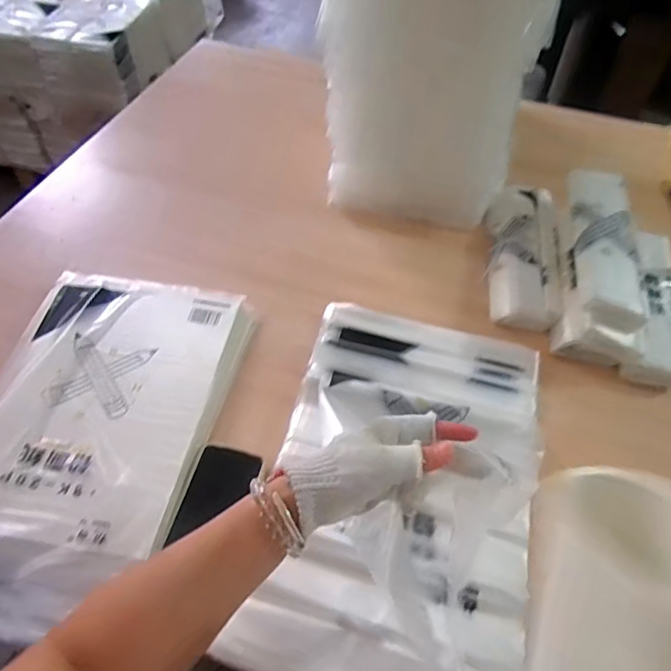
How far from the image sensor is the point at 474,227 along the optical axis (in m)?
0.936

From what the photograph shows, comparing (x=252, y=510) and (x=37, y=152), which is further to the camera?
(x=37, y=152)

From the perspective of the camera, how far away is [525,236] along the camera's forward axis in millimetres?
868

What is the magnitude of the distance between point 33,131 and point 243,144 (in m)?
1.115

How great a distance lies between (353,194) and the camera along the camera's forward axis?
0.933 meters

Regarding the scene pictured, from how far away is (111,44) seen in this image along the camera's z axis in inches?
67.64

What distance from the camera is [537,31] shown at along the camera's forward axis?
677 millimetres

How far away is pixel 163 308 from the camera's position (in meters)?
0.765

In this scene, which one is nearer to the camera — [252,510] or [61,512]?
[252,510]

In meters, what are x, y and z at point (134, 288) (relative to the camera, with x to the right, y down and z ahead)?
(-0.298, -0.070, 0.793)

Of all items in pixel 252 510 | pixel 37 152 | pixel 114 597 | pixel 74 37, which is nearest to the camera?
pixel 114 597

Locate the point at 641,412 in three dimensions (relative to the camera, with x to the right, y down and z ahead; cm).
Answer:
(41.2, 10.4, 72.0)

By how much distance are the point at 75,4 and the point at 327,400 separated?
6.635ft

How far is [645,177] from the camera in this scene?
1050mm

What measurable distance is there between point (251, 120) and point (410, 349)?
910 mm

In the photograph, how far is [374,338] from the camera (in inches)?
30.37

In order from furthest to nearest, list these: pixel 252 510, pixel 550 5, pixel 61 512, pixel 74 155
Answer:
pixel 74 155 → pixel 550 5 → pixel 61 512 → pixel 252 510

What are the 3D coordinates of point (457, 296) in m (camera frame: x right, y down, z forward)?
(0.195, -0.063, 0.854)

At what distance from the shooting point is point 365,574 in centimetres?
55.5

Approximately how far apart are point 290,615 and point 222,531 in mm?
225

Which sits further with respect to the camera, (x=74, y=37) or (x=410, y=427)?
(x=74, y=37)

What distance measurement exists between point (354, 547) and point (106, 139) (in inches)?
38.08

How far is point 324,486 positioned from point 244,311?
44.0cm
